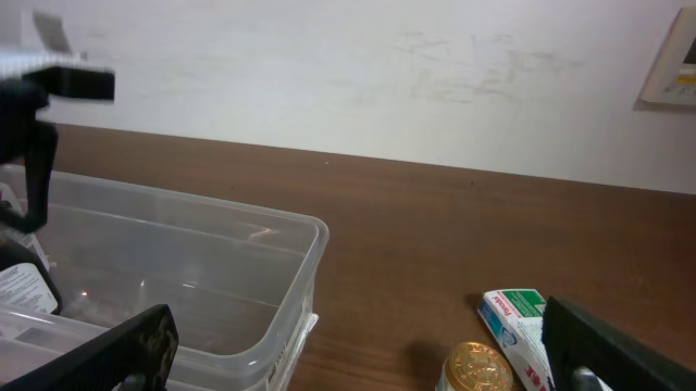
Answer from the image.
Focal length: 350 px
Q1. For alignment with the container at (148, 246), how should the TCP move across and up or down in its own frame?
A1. You'd move 181 millimeters to the left and 105 millimeters down.

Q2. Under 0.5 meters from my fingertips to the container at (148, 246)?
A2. yes

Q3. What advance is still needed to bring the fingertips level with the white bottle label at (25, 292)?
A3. Looks like 129 millimeters.

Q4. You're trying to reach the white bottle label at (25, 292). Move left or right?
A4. Left, that's it.

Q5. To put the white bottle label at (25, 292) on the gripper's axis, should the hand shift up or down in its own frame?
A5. It's down.

